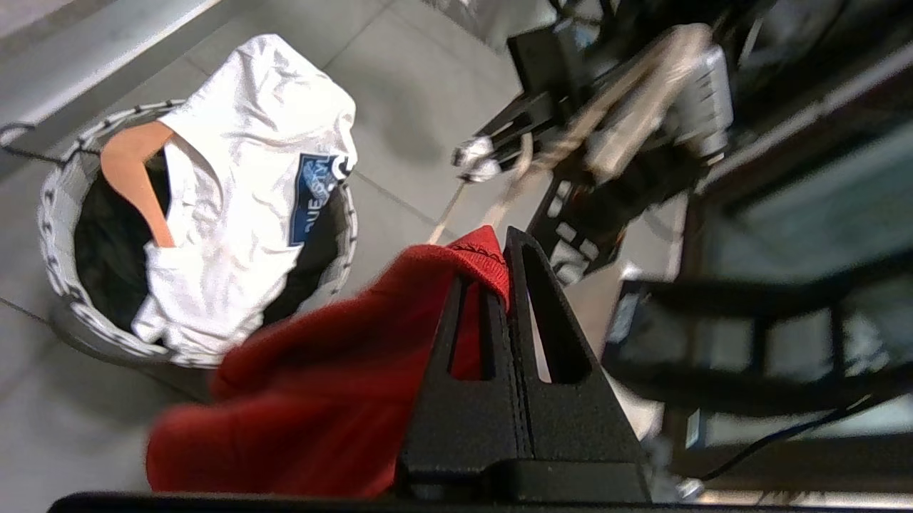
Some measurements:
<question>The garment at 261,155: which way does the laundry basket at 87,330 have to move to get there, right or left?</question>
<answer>right</answer>
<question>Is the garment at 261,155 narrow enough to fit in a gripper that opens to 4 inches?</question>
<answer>No.</answer>
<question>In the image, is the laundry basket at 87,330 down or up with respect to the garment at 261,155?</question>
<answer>down</answer>
